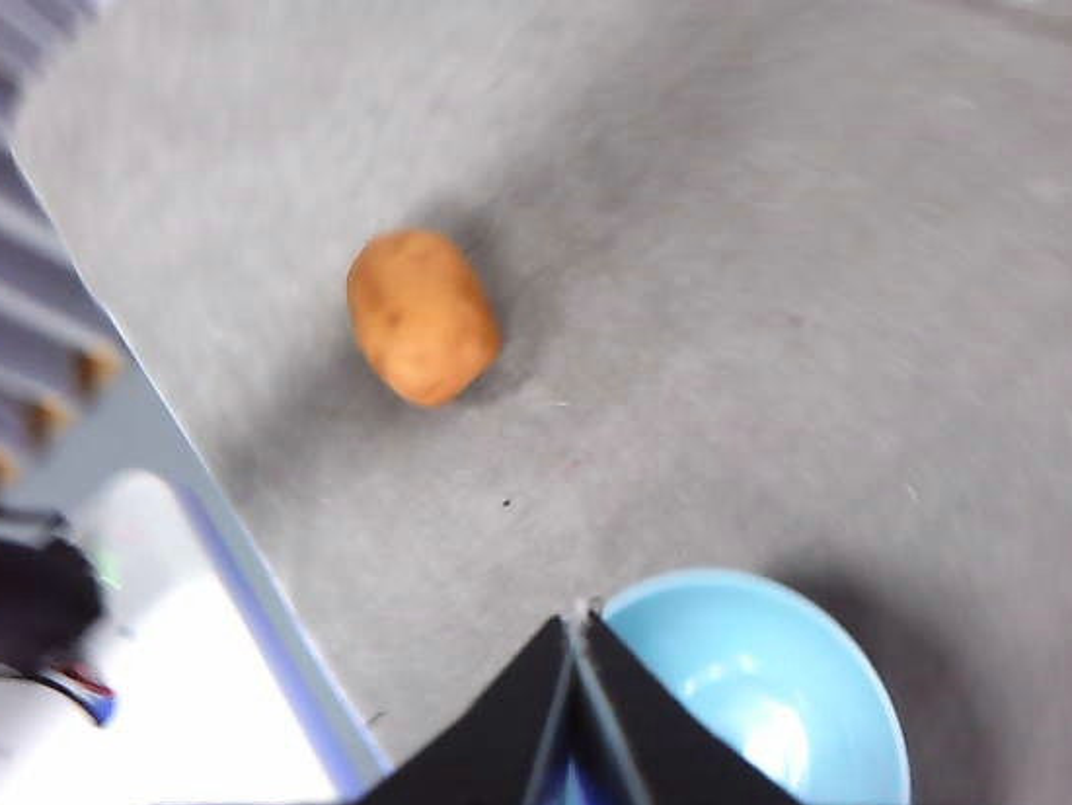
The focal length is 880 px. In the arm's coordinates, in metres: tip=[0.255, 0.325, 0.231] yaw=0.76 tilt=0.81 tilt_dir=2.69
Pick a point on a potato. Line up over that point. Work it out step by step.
Potato: pixel (423, 322)
Where the gripper would land: (768, 736)
Error right in the image ≈ -0.130 m
Error up in the image ≈ 0.168 m
Image right, in the arm's axes = (cos(yaw), sin(yaw)) = (cos(0.76), sin(0.76)) = (0.725, 0.689)
Image up, in the arm's axes = (-sin(yaw), cos(yaw)) = (-0.689, 0.725)
Move = error right × image right + error up × image up = -0.130 × (0.725, 0.689) + 0.168 × (-0.689, 0.725) = (-0.210, 0.032) m
New position = tip + move = (0.255, 0.325) + (-0.210, 0.032) = (0.045, 0.357) m
Distance to move = √((-0.210)² + 0.032²) = 0.212 m
Lined up already (within 0.02 m)? 0.212 ≥ 0.02, so no
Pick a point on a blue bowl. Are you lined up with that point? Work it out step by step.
Blue bowl: pixel (745, 651)
Where the gripper would land: (768, 736)
Error right in the image ≈ -0.005 m
Error up in the image ≈ 0.027 m
Image right, in the arm's axes = (cos(yaw), sin(yaw)) = (cos(0.76), sin(0.76)) = (0.725, 0.689)
Image up, in the arm's axes = (-sin(yaw), cos(yaw)) = (-0.689, 0.725)
Move = error right × image right + error up × image up = -0.005 × (0.725, 0.689) + 0.027 × (-0.689, 0.725) = (-0.022, 0.016) m
New position = tip + move = (0.255, 0.325) + (-0.022, 0.016) = (0.233, 0.341) m
Distance to move = √((-0.022)² + 0.016²) = 0.027 m
Lined up (within 0.02 m)? 0.027 ≥ 0.02, so no
